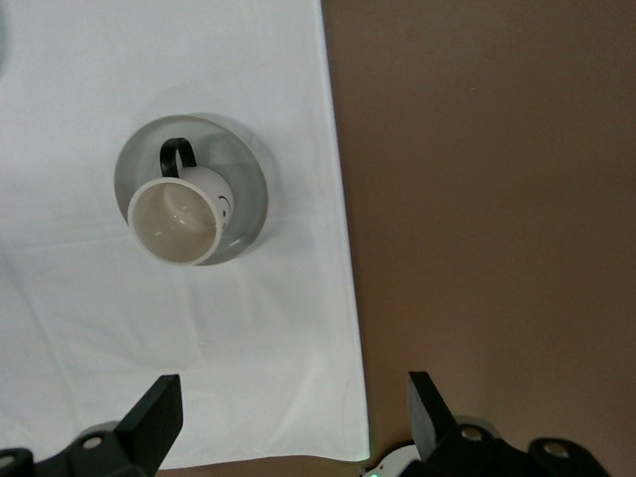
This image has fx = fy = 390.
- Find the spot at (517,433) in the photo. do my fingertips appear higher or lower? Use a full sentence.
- The fingertips are higher in the photo.
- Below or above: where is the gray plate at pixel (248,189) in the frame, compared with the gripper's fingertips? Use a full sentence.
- The gray plate at pixel (248,189) appears above the gripper's fingertips in the frame.
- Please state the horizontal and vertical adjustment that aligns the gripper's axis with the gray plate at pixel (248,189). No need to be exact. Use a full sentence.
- The alignment correction needed for the gray plate at pixel (248,189) in the gripper's frame is 7 cm to the left and 9 cm up.
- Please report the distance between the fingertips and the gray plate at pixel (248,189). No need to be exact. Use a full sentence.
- From the fingertips, the distance to the gray plate at pixel (248,189) comes to 32 cm.
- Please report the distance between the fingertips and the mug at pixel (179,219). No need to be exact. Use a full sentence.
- From the fingertips, the distance to the mug at pixel (179,219) comes to 36 cm.
